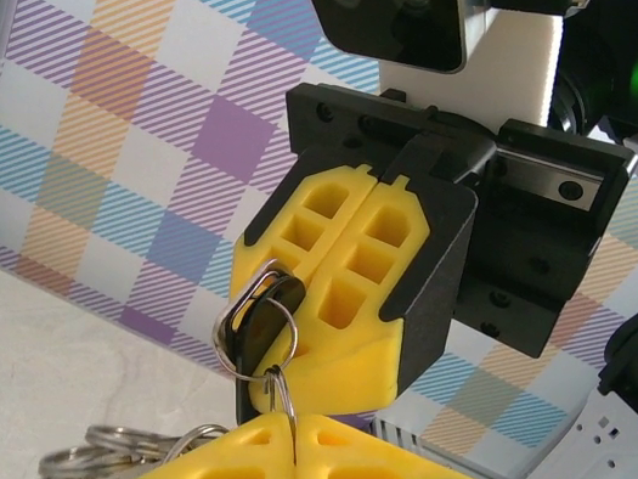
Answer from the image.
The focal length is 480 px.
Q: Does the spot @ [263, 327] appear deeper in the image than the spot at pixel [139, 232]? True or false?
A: False.
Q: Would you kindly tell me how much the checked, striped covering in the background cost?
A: I can't tell its price from the photo
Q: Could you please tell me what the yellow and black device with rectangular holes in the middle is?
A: A robot gripper
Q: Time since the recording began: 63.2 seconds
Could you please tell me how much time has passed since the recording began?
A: It has been 63.2 seconds since the recording began.
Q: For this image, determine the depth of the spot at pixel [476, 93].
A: 6 in.
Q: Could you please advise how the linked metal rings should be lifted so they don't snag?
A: Slowly, gripping one ring gently
